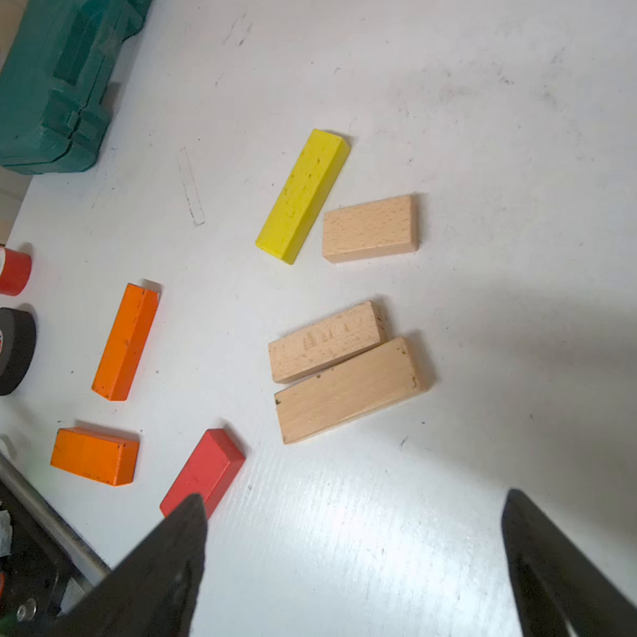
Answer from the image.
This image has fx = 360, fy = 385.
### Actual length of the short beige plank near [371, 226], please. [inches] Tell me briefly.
close to 2.4 in

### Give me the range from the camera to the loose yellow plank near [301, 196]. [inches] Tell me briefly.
Approximately 9.9 in.

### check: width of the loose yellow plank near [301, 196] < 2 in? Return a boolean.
true

